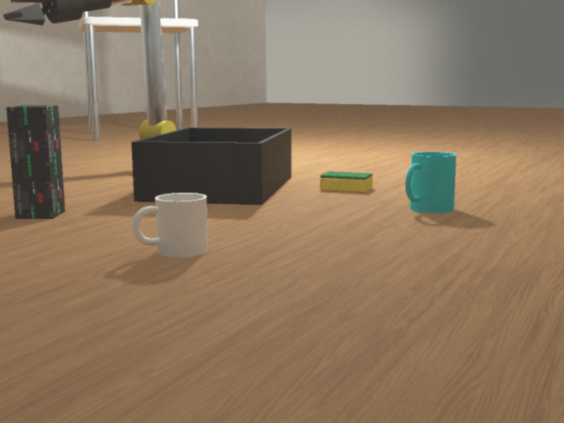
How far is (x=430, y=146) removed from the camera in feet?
8.020

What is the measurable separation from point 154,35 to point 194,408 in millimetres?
1373

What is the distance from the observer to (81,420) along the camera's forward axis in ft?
1.686

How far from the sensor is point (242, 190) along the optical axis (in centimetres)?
135.6

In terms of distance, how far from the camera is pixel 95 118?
105.18 inches

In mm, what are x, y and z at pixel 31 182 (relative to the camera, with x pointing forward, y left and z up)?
(1223, 435, 50)

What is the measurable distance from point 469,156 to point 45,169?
135.3cm

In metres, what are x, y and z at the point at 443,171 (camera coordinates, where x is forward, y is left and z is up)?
(1.251, -0.290, 0.072)

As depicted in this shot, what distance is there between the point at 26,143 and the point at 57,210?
5.06 inches

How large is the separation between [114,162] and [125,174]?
27.7 centimetres

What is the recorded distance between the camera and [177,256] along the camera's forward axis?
970 millimetres

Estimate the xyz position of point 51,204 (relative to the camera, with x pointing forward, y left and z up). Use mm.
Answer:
(1230, 403, 12)

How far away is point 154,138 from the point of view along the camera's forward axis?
1.477 meters

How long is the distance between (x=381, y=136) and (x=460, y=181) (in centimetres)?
123.8

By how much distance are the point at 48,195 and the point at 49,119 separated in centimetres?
13.1

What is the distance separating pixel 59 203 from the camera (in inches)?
49.77

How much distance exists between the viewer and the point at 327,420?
509 mm

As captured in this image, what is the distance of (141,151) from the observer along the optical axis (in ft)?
4.509
